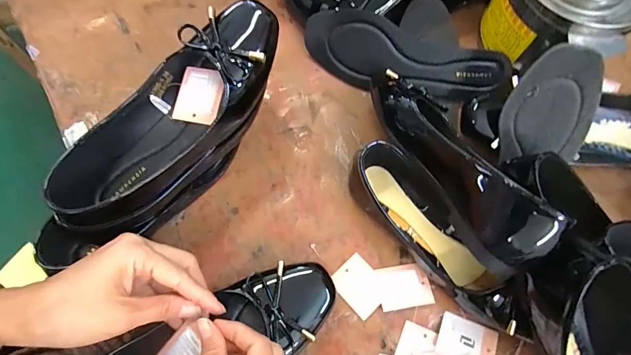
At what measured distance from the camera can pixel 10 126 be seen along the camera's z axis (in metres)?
1.368

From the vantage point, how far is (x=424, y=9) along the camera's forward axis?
0.448 metres

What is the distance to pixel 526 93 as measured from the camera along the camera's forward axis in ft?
1.110

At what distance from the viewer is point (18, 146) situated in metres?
1.375

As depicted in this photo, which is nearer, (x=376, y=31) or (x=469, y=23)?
(x=376, y=31)

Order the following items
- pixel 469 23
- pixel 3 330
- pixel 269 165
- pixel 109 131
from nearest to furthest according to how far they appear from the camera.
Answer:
pixel 3 330 → pixel 109 131 → pixel 269 165 → pixel 469 23

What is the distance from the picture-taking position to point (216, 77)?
34.1 centimetres

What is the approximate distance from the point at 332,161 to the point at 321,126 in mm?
43

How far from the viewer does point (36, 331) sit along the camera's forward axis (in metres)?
0.241

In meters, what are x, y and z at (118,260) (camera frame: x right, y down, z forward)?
(-0.133, 0.056, 0.262)

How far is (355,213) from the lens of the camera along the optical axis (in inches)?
15.25

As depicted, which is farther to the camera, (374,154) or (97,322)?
(374,154)

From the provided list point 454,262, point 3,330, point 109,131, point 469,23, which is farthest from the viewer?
point 469,23

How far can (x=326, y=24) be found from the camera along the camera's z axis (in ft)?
1.387

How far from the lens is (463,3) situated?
0.465 meters

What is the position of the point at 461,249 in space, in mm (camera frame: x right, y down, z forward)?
(141, 69, 363)

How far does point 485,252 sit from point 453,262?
0.257 feet

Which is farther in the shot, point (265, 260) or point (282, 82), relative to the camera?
point (282, 82)

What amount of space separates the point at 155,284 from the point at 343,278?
0.166m

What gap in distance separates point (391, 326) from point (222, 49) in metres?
0.287

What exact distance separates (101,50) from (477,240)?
0.461 m

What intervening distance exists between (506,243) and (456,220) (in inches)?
1.56

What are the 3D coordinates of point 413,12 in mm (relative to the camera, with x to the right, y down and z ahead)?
(116, -195, 448)
